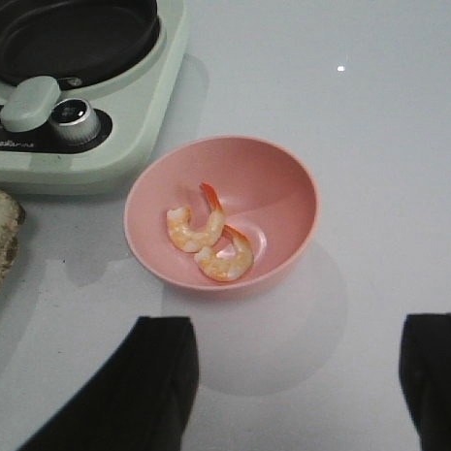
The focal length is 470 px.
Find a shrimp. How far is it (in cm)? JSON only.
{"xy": [223, 269], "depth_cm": 35.4}
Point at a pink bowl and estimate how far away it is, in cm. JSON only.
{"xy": [266, 188], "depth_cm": 38.3}
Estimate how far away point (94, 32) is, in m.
0.468
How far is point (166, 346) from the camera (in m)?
0.091
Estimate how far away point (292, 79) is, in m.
0.504
